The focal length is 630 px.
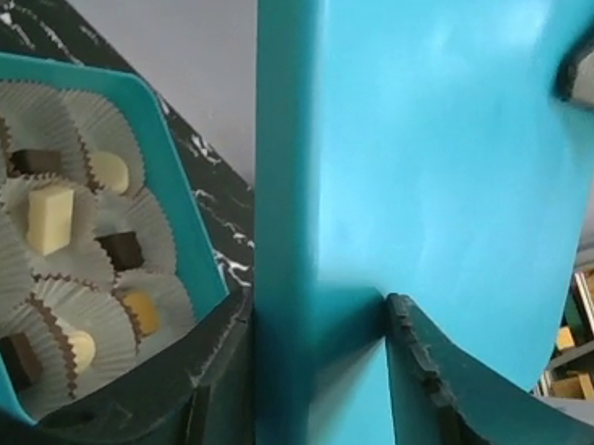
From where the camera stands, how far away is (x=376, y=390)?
149 mm

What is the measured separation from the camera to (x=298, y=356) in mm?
125

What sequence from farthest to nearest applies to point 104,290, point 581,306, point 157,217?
point 581,306
point 157,217
point 104,290

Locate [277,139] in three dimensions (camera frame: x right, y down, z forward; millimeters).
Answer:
(-3, -15, 117)

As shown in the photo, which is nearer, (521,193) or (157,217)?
(521,193)

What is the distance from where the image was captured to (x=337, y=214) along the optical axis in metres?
0.124

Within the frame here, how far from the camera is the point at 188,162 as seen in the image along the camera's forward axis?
55.2 centimetres

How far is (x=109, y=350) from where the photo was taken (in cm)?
36.9

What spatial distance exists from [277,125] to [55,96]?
1.028 feet

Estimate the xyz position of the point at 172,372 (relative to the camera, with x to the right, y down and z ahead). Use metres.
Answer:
(-0.018, 0.022, 0.092)

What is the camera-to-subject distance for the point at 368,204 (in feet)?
0.429

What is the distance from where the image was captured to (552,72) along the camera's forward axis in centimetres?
18.9

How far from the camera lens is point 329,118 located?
11.6cm

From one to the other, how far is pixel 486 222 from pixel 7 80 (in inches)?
11.49

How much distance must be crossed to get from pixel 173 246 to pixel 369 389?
31.2 centimetres

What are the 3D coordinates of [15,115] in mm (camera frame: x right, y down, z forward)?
(-157, -60, 361)

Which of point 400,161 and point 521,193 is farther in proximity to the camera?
point 521,193

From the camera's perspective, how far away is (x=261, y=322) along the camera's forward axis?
127 millimetres

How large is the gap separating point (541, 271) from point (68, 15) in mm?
403

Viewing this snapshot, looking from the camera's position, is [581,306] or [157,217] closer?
[157,217]

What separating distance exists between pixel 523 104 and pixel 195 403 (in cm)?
13.8

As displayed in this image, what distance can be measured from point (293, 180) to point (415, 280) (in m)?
0.051

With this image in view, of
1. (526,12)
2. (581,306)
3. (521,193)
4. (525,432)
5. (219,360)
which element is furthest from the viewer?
(581,306)
